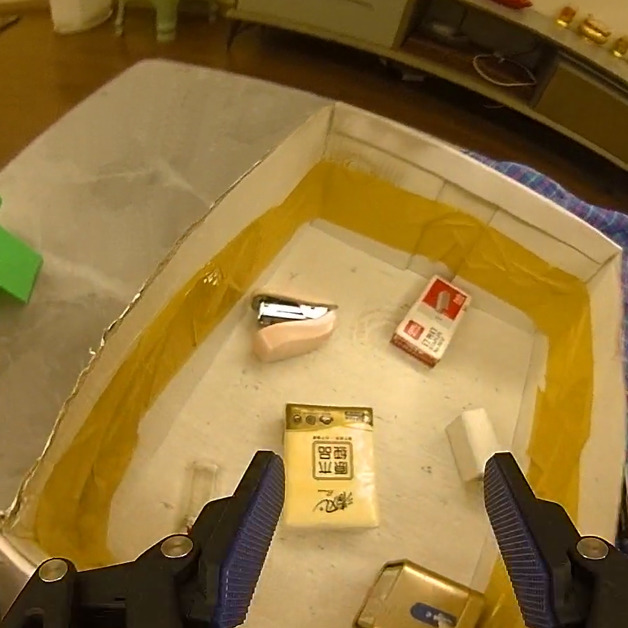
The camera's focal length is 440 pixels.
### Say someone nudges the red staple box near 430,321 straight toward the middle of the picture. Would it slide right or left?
left

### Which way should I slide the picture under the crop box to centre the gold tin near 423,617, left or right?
left

